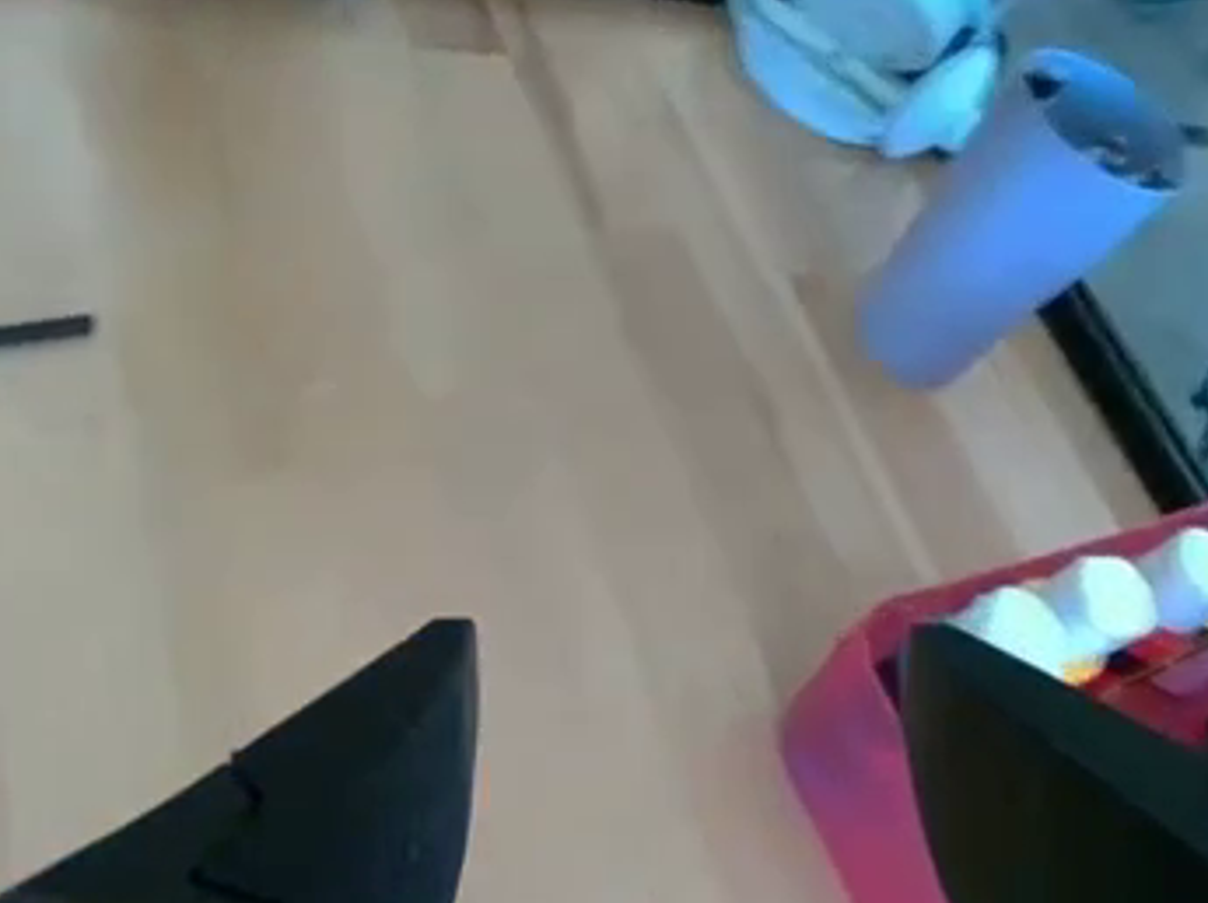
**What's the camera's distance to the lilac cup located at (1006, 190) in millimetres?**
423 mm

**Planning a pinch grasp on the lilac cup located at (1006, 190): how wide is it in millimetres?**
67 mm

